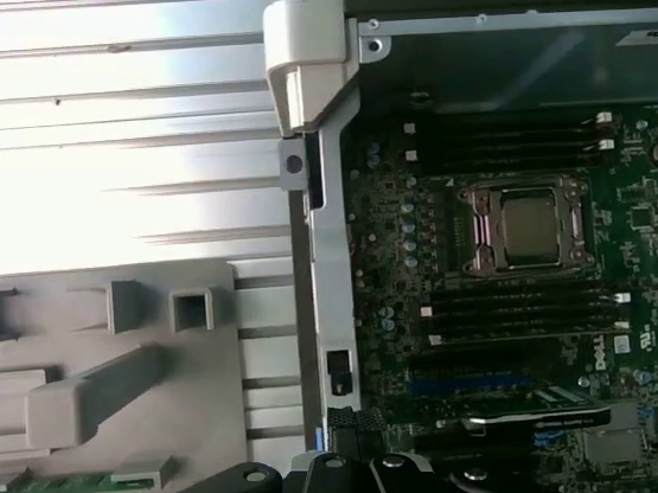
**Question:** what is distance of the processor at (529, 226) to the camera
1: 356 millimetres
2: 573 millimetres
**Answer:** 1: 356 millimetres

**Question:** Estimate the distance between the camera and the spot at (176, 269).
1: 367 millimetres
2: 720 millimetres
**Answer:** 1: 367 millimetres

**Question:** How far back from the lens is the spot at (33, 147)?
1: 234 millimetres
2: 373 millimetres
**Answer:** 2: 373 millimetres

